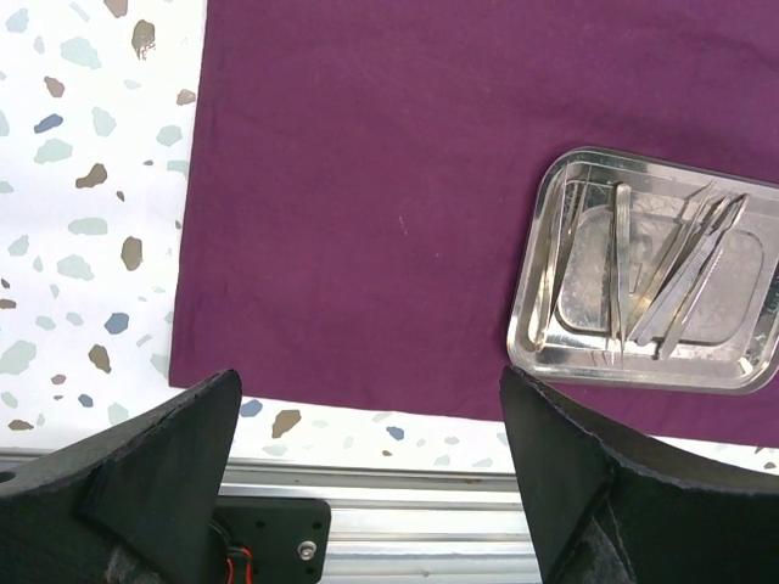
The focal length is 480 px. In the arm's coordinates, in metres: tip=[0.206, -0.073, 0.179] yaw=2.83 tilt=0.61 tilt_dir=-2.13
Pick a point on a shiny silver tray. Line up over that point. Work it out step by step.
Shiny silver tray: at (726, 352)
Spot straight below the gripper: (337, 270)
Error right in the image ≈ 0.310 m
Error up in the image ≈ -0.077 m
Image right, in the arm's axes = (cos(yaw), sin(yaw)) = (cos(2.83), sin(2.83)) = (-0.952, 0.307)
Image up, in the arm's axes = (-sin(yaw), cos(yaw)) = (-0.307, -0.952)
Move = error right × image right + error up × image up = 0.310 × (-0.952, 0.307) + (-0.077) × (-0.307, -0.952) = (-0.271, 0.168) m
Goal = tip + move = (0.206, -0.073) + (-0.271, 0.168) = (-0.065, 0.095) m
Length of the move = √((-0.271)² + 0.168²) = 0.319 m
Already lined up (within 0.02 m)? 0.319 ≥ 0.02, so no
